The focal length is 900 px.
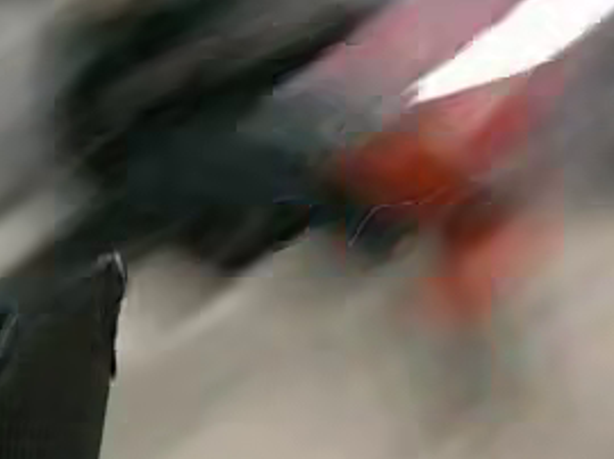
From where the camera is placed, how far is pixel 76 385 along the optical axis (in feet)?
0.288

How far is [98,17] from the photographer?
0.585ft

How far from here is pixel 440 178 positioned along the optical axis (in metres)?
0.127

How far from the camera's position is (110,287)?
0.328ft

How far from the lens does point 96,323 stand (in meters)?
0.095

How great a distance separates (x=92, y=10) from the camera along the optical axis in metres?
0.178

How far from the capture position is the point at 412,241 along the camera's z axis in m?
0.126
